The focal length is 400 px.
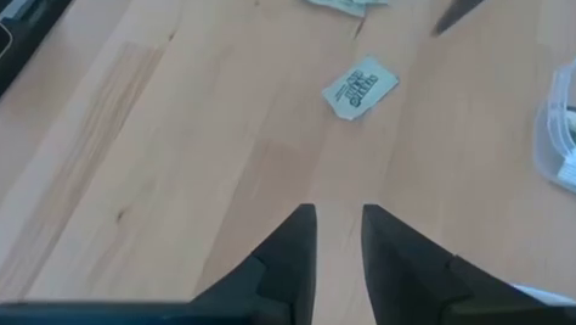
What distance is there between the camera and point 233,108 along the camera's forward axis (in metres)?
0.29

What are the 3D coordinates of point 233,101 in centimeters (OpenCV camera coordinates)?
(-4.0, -4.5, 29.5)

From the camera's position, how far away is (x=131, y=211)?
262 millimetres

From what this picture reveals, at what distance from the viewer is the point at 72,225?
0.844 ft

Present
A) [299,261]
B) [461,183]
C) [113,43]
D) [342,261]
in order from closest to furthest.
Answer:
[299,261]
[342,261]
[461,183]
[113,43]

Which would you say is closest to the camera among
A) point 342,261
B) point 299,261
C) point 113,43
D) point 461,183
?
point 299,261

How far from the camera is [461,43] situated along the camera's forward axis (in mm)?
323

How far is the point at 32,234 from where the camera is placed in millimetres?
255

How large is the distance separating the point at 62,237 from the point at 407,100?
257mm

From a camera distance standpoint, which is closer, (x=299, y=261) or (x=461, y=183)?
(x=299, y=261)

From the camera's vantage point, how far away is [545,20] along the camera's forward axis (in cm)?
33.5

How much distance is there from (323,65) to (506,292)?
26.8cm

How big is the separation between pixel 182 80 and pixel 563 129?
0.27m

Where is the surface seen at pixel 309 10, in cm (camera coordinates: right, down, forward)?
(1.8, -12.6, 33.0)

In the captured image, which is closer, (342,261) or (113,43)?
(342,261)

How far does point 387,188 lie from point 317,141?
0.06m

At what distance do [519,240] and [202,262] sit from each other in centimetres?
21.1

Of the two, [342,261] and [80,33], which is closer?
[342,261]

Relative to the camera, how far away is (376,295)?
3.65 inches

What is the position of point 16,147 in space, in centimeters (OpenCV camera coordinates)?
(-18.6, -1.0, 27.6)

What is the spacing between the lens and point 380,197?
0.27 m

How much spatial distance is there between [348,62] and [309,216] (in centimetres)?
23.8

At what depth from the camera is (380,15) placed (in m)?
0.33
